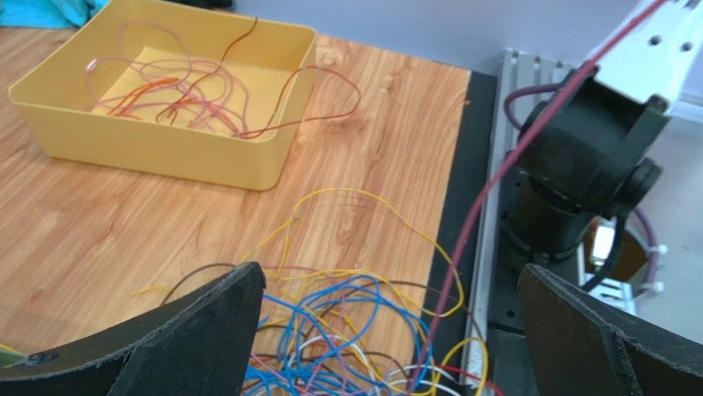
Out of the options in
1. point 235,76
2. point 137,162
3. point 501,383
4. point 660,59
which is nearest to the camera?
point 660,59

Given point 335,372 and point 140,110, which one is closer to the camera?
point 335,372

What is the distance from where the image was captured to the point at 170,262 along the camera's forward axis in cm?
35.4

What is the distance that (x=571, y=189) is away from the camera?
0.283 m

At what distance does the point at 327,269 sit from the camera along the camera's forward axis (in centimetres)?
35.8

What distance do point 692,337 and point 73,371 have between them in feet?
1.360

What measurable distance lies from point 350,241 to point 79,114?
0.228 metres

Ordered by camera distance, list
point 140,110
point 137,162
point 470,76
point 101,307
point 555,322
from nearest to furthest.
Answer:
point 555,322, point 101,307, point 137,162, point 140,110, point 470,76

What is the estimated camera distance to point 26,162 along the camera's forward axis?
41.1 cm

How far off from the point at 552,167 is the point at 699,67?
40.9cm

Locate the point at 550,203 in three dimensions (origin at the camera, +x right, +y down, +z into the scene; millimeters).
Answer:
(146, 4, 326)

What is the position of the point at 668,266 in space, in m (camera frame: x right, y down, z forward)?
(0.279, 0.060, 0.376)

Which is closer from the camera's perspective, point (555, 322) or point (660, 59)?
point (555, 322)

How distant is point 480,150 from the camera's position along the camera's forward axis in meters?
0.479

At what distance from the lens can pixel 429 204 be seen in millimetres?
413

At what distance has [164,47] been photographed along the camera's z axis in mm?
527

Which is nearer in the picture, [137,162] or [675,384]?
[675,384]

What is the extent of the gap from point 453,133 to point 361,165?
0.115 meters

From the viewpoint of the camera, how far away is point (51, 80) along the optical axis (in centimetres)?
40.4

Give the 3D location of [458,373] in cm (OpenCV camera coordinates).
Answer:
(7.4, 12.0, 30.5)

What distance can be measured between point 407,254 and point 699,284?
257mm

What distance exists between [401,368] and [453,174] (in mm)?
212

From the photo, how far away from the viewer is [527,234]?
1.163 ft
